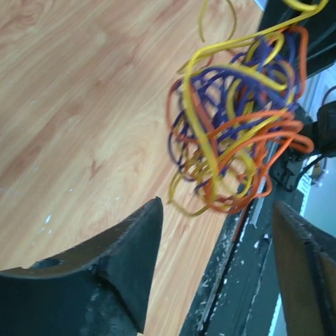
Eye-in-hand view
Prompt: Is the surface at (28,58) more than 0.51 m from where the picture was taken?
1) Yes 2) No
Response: 2

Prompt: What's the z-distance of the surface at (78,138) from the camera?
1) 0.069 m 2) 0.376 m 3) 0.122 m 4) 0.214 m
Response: 2

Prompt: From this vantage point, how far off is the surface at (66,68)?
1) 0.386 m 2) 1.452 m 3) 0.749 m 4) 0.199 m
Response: 1

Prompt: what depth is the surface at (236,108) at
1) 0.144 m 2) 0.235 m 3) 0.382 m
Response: 1

